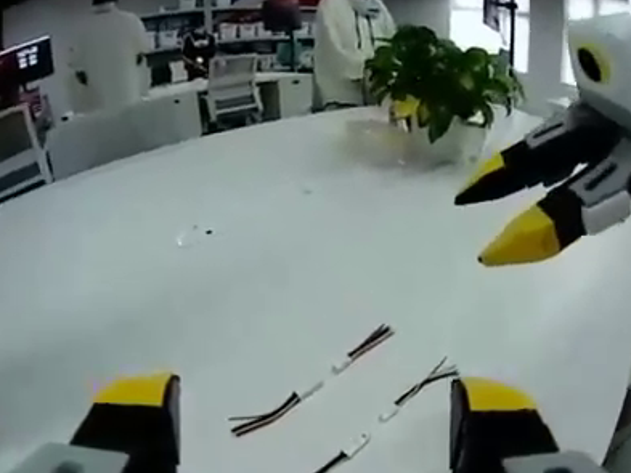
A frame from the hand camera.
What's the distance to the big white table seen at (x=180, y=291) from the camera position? Approximately 40 centimeters.
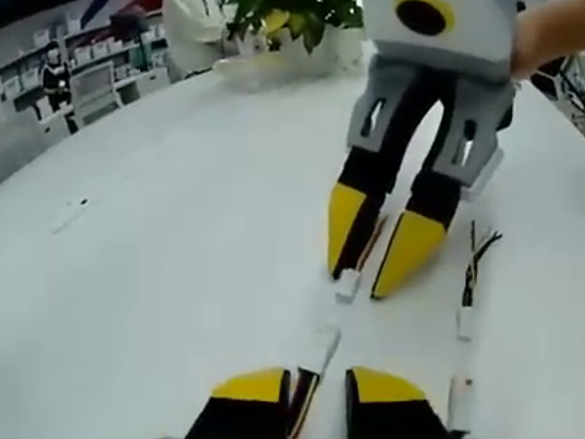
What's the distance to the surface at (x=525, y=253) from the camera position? Approximately 16 centimeters.
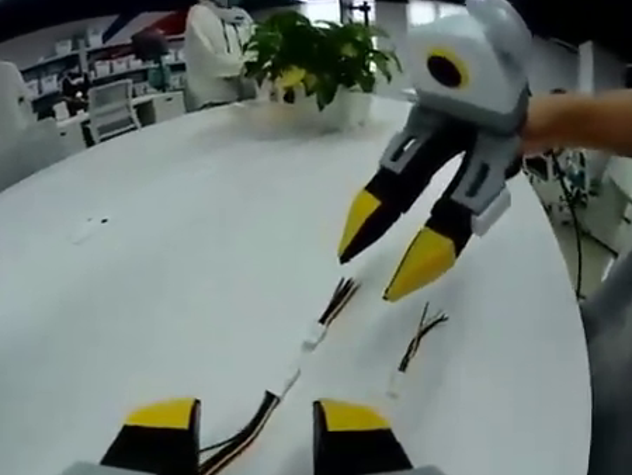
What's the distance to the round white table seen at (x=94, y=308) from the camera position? Approximately 20 centimeters.
